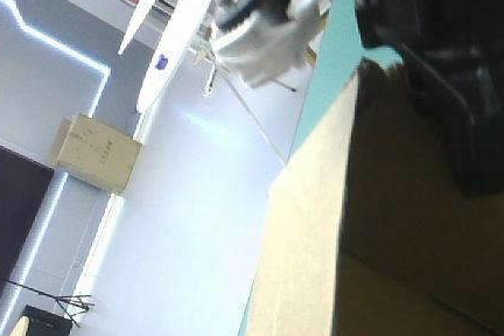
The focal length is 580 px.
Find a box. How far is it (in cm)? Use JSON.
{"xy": [96, 152], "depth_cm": 625.5}
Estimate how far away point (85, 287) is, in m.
6.045
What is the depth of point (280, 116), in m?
3.690
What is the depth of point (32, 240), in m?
5.954
